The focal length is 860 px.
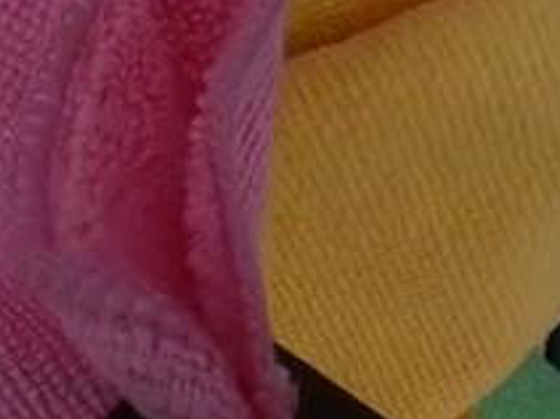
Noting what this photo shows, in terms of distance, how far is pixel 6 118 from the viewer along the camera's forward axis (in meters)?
0.101

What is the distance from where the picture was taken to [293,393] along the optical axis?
85mm

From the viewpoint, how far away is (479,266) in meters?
0.153

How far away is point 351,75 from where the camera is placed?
135 millimetres

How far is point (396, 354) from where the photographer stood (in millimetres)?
156

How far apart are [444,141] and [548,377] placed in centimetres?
9.8

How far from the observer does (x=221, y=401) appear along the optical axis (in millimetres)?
79

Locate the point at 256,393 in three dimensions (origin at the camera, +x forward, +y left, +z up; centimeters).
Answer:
(8.5, 0.3, -1.8)

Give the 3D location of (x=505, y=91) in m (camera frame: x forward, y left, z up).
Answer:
(0.140, -0.034, 0.018)

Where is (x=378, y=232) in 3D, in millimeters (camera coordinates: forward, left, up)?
(146, -16, -4)

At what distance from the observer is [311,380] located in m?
0.090

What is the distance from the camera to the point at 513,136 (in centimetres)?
14.4

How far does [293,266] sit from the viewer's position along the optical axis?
0.144 m

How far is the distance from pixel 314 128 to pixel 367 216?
0.019 m
